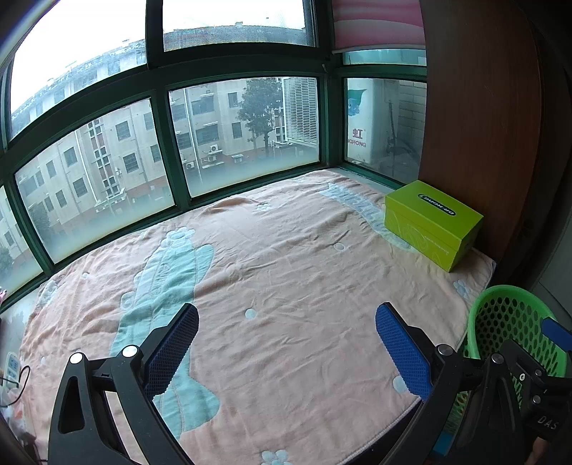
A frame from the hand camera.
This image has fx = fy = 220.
Give the depth of the spot at <161, 385> relative to the camera.
(A) 2.4 inches
(B) 5.1 inches
A
Please tell me the depth of the spot at <428, 189> as seen from the camera.
(A) 34.4 inches
(B) 17.5 inches
B
In this picture, how far from the camera is the spot at <125, 239>?
(A) 21.9 inches
(B) 33.3 inches
(C) 9.5 inches
(D) 14.4 inches
A
How far is the spot at <428, 189> to the spot at <359, 373>?
(A) 5.0 inches
(B) 9.4 inches
(C) 17.5 inches
C
From the camera's point of view, is the spot at <360, 414> more than 3 inches away?
(A) No
(B) Yes
B
Which lies at a shorter distance from the camera: the spot at <289, 160> or the spot at <359, 373>?
(A) the spot at <359, 373>
(B) the spot at <289, 160>
A
